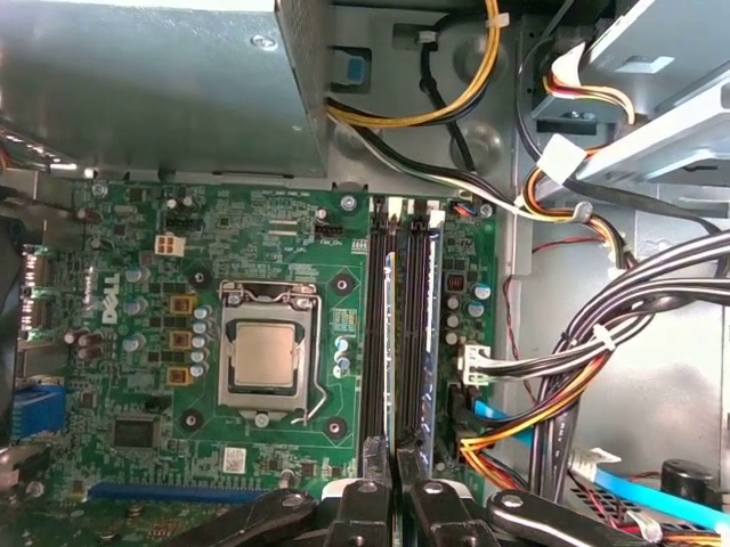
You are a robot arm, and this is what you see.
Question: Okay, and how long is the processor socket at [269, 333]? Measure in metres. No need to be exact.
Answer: Best guess, 0.07 m.

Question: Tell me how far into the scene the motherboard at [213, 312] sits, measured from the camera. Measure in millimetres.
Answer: 235 mm from the camera.

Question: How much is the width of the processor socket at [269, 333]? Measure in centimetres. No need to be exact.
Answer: Around 5 cm across.

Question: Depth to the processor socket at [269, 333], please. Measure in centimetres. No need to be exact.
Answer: I'd estimate 23 cm.

